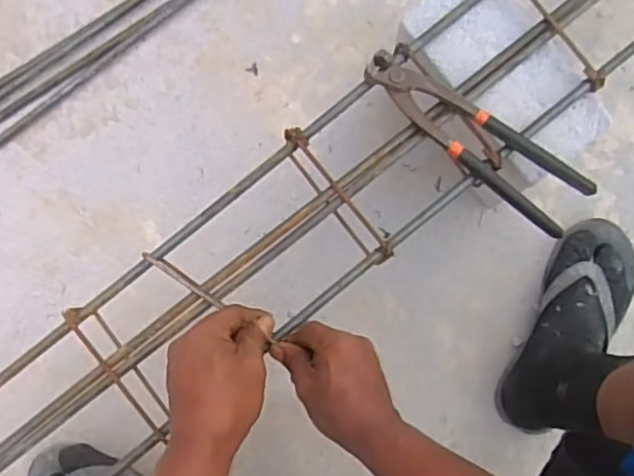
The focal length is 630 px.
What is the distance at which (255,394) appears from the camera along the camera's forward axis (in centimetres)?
43.1

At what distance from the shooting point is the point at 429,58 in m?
0.588

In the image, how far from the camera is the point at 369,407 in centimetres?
47.4

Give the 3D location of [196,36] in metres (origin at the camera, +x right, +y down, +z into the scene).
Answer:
(-0.140, -0.235, 0.756)

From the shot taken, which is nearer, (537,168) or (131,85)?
(537,168)

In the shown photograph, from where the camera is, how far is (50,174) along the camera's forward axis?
0.737 metres

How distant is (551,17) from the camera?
22.59 inches

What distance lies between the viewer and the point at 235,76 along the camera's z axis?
75.3cm

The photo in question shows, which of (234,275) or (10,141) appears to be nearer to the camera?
(234,275)

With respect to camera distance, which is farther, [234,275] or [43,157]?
[43,157]

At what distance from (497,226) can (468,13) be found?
0.249m

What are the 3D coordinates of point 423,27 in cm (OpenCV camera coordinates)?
(9.8, -19.2, 58.7)

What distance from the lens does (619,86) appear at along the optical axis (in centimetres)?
77.3

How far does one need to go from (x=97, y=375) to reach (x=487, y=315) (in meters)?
0.436

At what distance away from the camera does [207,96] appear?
749 millimetres

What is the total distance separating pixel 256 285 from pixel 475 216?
26.7 centimetres

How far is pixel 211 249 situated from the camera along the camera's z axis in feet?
2.424

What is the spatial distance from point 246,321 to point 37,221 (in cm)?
39.0

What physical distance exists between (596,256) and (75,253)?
598 millimetres

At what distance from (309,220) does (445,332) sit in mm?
260

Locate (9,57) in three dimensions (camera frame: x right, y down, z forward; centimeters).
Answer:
(-35.6, -20.7, 75.2)
